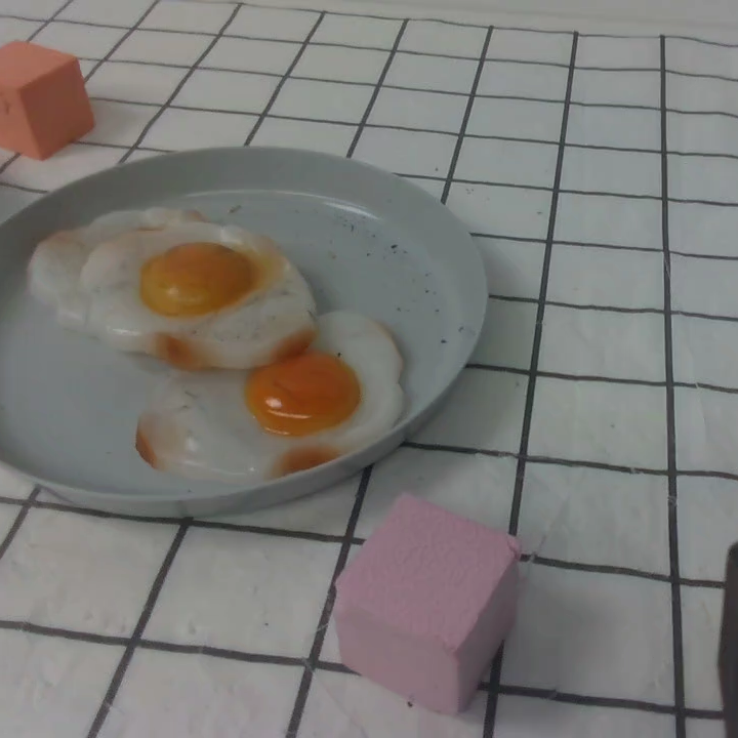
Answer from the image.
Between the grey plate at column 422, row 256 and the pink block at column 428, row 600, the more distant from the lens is the grey plate.
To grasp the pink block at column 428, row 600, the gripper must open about 4.4 centimeters.
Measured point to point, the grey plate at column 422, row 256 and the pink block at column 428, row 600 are 17.9 centimeters apart.
